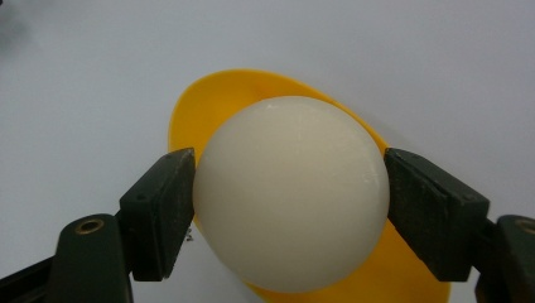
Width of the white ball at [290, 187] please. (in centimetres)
About 6.0 centimetres, judging by the image.
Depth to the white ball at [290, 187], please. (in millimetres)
Roughly 78 millimetres.
